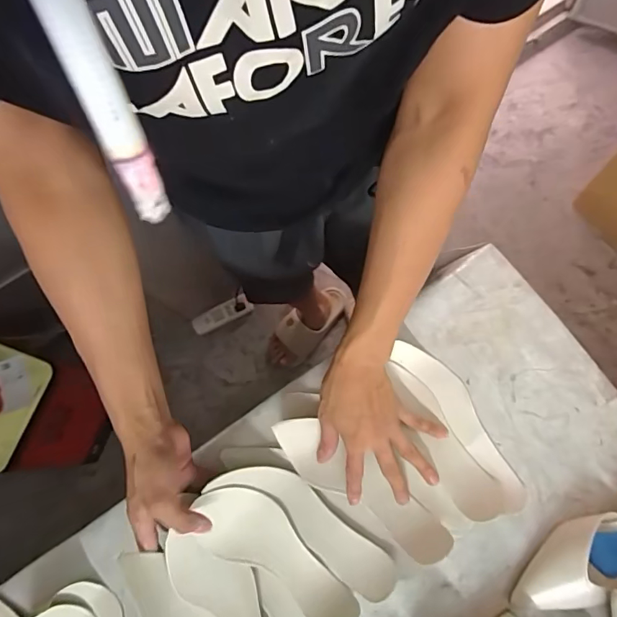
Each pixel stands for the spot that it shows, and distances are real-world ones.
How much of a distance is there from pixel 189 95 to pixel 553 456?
49.2 cm

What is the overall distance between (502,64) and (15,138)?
319 mm

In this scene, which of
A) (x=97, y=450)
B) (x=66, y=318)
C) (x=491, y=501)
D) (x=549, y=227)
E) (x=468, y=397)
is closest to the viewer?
(x=66, y=318)

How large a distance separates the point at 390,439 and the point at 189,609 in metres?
0.267

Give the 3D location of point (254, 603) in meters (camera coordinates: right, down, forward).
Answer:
(-0.054, 0.310, 0.462)

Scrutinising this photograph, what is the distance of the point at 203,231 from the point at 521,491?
42.29 inches

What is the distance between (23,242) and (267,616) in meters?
0.420

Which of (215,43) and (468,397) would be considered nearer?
(215,43)

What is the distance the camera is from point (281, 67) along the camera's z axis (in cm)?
25.4

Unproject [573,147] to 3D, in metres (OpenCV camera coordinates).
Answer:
(0.800, -0.476, 1.338)

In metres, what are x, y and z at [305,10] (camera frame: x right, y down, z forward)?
(0.000, -0.135, 0.221)

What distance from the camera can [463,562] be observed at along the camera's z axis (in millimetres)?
449

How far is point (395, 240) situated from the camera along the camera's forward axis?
38.6 centimetres

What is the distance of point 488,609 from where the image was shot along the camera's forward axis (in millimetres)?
445

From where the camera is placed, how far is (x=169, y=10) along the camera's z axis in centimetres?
21.6

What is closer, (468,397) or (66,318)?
(66,318)

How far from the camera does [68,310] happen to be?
402 mm

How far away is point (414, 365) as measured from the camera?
512mm

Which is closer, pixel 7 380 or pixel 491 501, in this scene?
pixel 491 501

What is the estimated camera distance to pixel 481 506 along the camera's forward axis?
0.461m

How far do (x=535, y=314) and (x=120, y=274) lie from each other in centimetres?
44.9

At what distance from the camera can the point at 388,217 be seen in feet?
1.257

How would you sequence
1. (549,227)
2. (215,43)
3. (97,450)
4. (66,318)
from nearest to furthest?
(215,43), (66,318), (97,450), (549,227)
